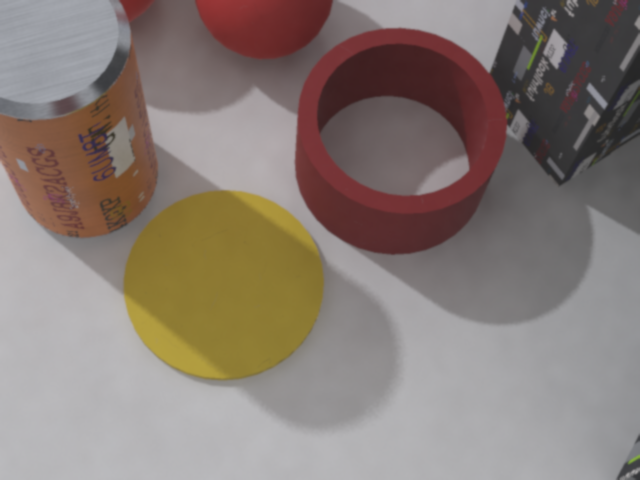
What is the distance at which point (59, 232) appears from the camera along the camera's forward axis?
492 millimetres

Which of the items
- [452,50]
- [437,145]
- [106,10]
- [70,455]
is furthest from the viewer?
[437,145]

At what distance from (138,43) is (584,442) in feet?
0.941

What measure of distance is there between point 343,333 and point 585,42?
0.538 ft

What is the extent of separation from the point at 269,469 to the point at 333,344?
6.3cm

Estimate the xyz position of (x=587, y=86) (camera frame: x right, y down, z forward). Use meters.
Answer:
(0.112, -0.064, 0.451)

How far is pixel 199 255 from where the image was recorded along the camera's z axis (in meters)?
0.494

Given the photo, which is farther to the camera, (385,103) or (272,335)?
(385,103)

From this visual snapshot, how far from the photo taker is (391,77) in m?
0.518

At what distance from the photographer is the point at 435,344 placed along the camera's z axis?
0.488m

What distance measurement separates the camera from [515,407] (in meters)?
0.479

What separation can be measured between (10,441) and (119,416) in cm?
4.7

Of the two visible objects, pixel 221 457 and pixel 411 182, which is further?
pixel 411 182

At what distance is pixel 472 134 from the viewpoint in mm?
509

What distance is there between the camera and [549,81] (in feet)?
1.559

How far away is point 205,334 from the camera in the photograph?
0.480m

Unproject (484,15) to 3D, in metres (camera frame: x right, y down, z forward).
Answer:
(0.085, -0.116, 0.556)

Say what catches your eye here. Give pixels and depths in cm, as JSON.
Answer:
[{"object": "can", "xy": [74, 115], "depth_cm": 39.4}]
